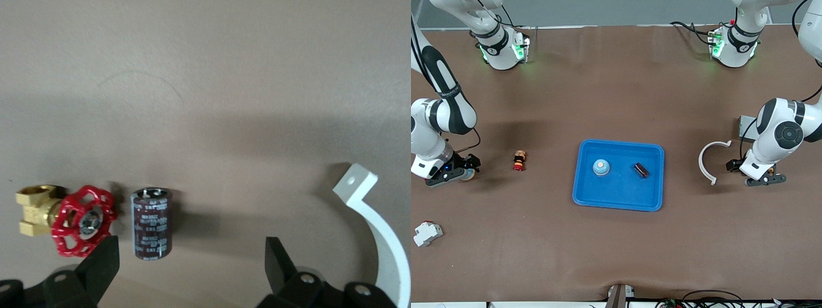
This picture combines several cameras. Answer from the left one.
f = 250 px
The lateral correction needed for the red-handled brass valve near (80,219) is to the left.
